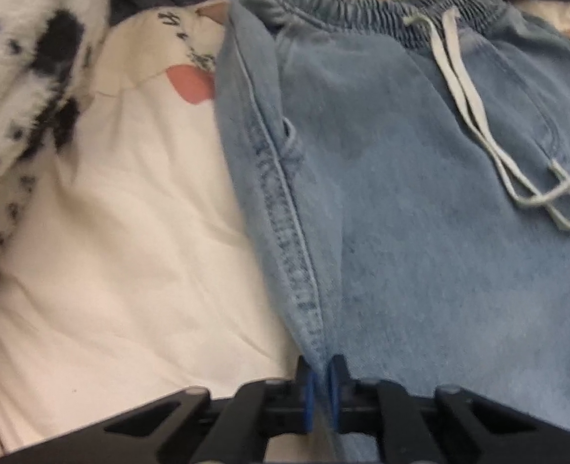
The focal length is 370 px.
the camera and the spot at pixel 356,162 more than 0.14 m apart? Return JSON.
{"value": true}

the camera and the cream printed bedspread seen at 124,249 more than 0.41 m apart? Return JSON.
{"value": false}

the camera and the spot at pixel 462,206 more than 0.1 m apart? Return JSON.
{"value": true}

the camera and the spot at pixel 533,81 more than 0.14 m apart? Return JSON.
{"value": true}

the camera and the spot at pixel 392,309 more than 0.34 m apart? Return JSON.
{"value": false}

